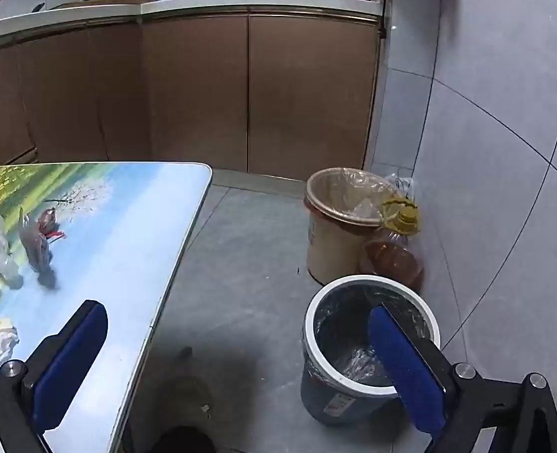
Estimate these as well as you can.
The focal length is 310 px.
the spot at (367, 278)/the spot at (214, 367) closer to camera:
The spot at (367, 278).
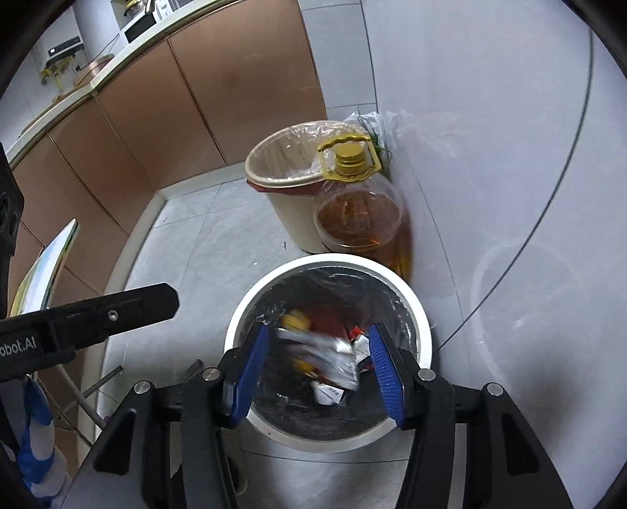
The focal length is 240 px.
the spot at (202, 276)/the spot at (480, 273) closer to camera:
The spot at (480, 273).
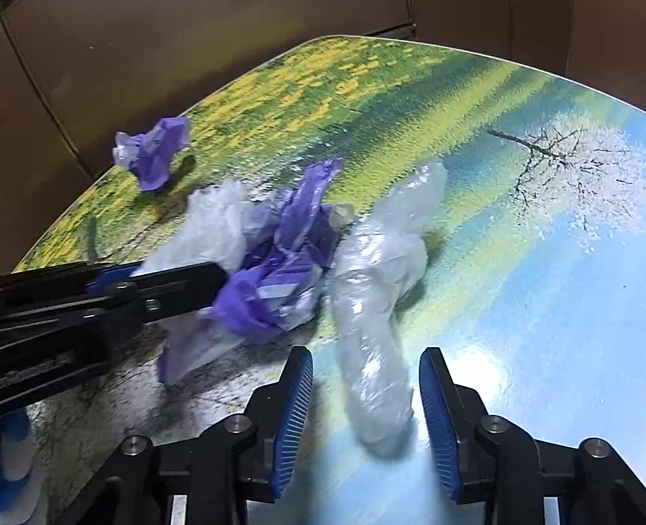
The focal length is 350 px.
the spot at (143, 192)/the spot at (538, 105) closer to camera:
The spot at (538, 105).
